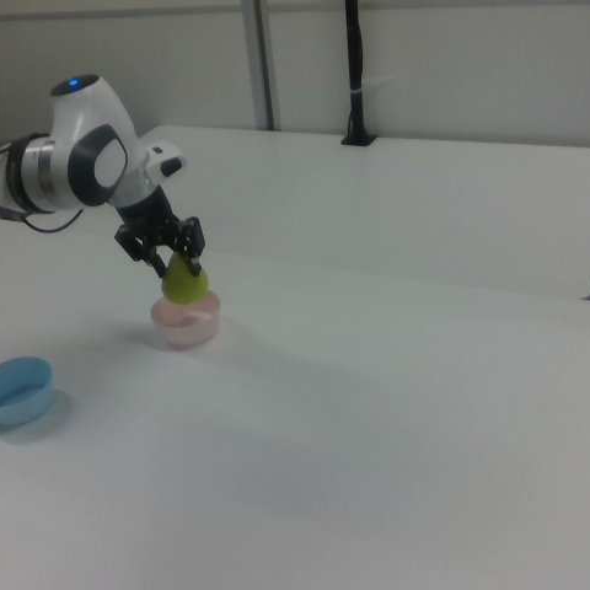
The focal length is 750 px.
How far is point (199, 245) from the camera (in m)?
1.151
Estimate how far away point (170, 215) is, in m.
1.111
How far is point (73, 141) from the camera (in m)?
0.927
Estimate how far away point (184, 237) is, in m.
1.158
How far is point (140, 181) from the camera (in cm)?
104.3
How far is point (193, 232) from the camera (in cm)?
111.3
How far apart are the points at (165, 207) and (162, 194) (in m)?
0.018
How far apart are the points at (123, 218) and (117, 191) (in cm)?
6.2
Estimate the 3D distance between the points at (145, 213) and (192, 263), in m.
0.131
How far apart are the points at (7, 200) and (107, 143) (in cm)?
15.3
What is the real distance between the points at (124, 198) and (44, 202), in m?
0.128
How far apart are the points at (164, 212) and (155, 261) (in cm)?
12.0
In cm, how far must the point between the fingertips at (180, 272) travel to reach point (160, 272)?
3.2
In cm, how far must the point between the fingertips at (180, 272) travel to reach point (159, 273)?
3.4
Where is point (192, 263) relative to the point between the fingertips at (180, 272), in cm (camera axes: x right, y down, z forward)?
2.3, -1.2, -3.5
